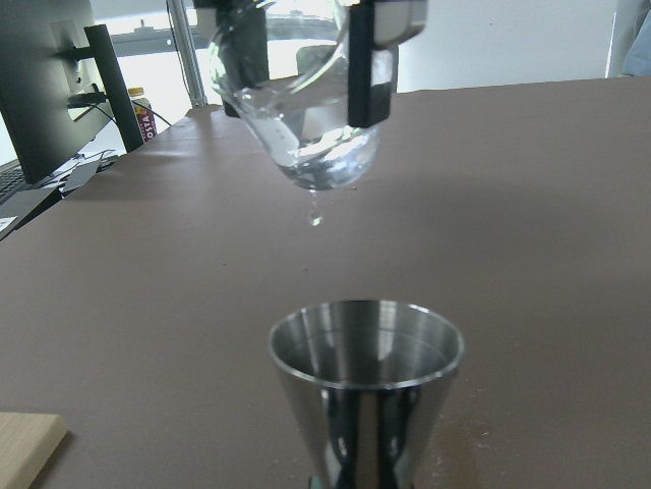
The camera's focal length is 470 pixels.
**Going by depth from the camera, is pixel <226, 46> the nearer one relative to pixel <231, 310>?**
Yep

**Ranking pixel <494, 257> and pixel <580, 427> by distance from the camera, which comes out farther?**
pixel <494, 257>

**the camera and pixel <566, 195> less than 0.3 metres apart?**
Nope

